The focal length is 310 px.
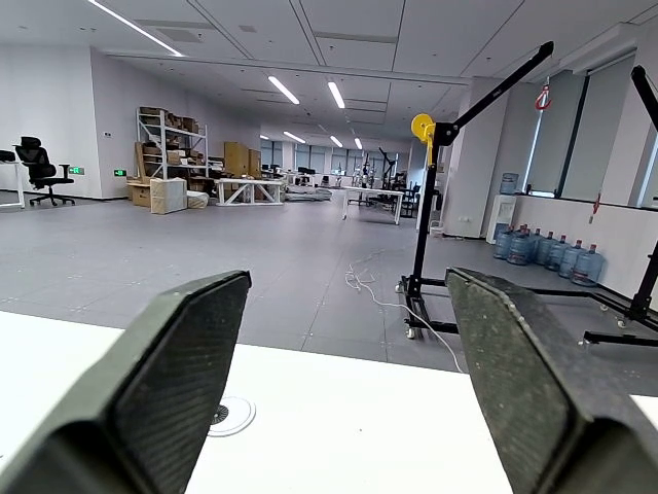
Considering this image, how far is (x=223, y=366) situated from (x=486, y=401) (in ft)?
0.22

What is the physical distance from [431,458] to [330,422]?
0.360 feet

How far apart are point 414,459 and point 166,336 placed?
0.33 metres

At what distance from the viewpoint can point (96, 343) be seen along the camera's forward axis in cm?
44.9

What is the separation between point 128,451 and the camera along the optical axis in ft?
0.17

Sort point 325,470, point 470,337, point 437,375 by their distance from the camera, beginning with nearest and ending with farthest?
point 470,337 < point 325,470 < point 437,375

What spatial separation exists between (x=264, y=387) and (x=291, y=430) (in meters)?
0.08

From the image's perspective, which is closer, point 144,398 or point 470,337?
point 144,398

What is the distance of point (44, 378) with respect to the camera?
37.3 centimetres

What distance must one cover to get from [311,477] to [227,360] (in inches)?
10.37

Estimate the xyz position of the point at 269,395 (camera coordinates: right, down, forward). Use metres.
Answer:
(-0.085, 0.163, 0.380)

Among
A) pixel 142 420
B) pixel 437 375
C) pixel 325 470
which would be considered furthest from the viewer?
pixel 437 375

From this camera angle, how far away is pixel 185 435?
68 mm

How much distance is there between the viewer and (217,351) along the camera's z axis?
0.08 meters

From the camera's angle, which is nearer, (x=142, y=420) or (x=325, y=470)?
(x=142, y=420)

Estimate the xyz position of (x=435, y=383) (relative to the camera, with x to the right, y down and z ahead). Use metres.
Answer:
(0.133, 0.169, 0.434)

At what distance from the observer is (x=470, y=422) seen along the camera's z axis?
0.37 meters

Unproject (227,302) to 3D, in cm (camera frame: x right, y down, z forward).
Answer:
(-3.1, 1.1, 8.6)

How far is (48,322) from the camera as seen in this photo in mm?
487

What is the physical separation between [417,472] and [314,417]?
0.394 ft

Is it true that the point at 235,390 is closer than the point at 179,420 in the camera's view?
No

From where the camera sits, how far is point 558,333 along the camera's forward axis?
2.41 inches

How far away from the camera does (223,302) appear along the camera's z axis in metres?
0.08
